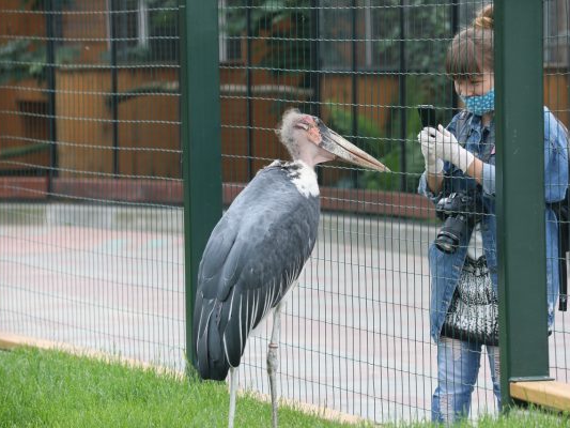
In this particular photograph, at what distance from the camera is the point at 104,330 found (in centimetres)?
1817

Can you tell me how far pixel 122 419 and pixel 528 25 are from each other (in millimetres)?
2616

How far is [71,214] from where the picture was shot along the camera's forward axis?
98.0ft

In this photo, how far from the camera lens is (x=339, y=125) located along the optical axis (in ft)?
62.5

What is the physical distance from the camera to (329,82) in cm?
1861

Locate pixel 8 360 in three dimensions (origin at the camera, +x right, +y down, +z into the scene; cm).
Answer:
(-162, 85, 1374)

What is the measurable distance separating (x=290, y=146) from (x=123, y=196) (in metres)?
12.1

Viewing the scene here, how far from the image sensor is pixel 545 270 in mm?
10032

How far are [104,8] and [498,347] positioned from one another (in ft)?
61.8

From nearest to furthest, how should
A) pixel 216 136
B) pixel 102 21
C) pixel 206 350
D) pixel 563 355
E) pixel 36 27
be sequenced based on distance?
pixel 206 350 → pixel 216 136 → pixel 563 355 → pixel 102 21 → pixel 36 27

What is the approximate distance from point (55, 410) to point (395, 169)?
1351cm

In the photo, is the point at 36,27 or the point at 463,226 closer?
the point at 463,226

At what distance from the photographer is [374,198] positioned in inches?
573

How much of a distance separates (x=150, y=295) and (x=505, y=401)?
1174cm

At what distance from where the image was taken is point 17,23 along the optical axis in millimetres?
33496

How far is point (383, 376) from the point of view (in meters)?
14.6

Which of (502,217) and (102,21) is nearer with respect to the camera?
(502,217)

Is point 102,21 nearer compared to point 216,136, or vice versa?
point 216,136

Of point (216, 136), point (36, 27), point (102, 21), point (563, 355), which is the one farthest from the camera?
point (36, 27)

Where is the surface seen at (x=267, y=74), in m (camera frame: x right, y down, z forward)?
(-0.10, -0.82, 13.84)

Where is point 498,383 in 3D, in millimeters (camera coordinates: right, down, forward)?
(961, 762, 10543)

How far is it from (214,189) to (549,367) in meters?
2.91

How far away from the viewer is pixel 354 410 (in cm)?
1272
